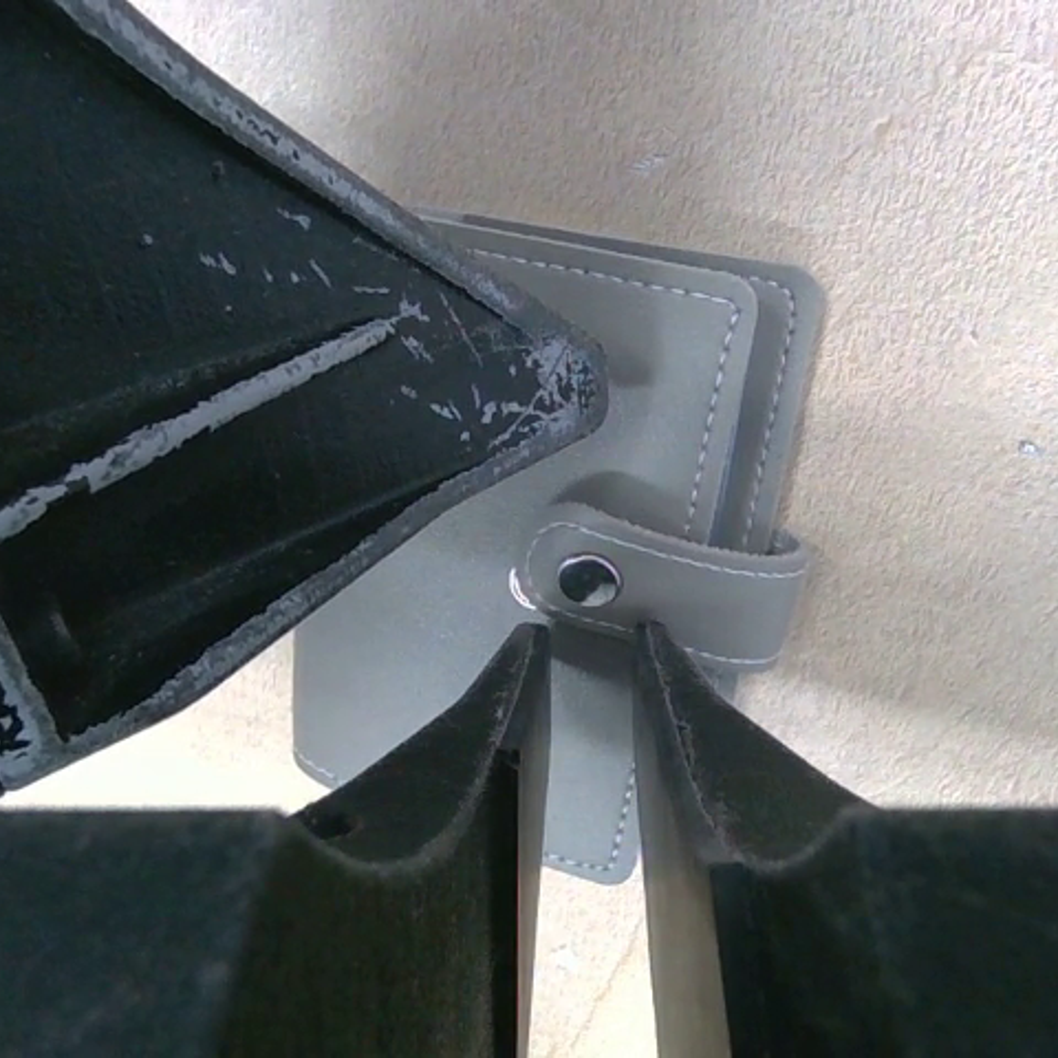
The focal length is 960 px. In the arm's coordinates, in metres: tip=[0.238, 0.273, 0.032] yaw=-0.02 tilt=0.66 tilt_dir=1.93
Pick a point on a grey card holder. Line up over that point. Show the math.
Grey card holder: at (624, 534)
Spot straight below the gripper: (600, 629)
Error right in the image ≈ 0.005 m
Error up in the image ≈ 0.016 m
Image right, in the arm's axes = (cos(yaw), sin(yaw)) = (cos(-0.02), sin(-0.02)) = (1.000, -0.020)
Image up, in the arm's axes = (-sin(yaw), cos(yaw)) = (0.020, 1.000)
Move = error right × image right + error up × image up = 0.005 × (1.000, -0.020) + 0.016 × (0.020, 1.000) = (0.005, 0.016) m
Goal = tip + move = (0.238, 0.273) + (0.005, 0.016) = (0.243, 0.289) m
Distance to move = √(0.005² + 0.016²) = 0.017 m
Lined up before the move (within 0.02 m)? 0.017 < 0.02, so yes
